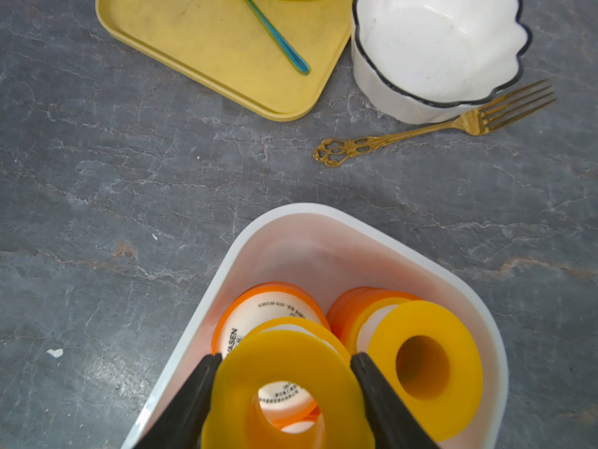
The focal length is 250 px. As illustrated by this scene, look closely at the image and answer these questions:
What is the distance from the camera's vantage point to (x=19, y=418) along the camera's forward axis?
16.8 cm

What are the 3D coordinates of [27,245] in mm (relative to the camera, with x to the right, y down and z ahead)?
(-219, 16, 188)

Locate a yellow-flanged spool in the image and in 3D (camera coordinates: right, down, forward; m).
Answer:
[240, 388], at (-0.020, 0.051, 0.083)

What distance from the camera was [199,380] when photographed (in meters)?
0.076

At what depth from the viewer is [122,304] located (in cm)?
18.8

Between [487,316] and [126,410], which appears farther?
[126,410]

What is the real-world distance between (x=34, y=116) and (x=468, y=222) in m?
0.388

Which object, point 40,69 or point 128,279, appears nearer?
point 128,279

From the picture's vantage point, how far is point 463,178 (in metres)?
0.230

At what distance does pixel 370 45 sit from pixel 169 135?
19.8 centimetres

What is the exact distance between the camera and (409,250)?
0.149 m

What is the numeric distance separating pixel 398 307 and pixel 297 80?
0.648ft

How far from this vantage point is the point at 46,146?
8.00 inches

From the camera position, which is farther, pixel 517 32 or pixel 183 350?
pixel 517 32

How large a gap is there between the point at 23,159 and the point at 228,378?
261mm

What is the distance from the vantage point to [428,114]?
0.207 m

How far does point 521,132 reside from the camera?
0.798ft

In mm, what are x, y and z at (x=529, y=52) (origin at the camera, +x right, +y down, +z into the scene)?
(225, -157, 259)
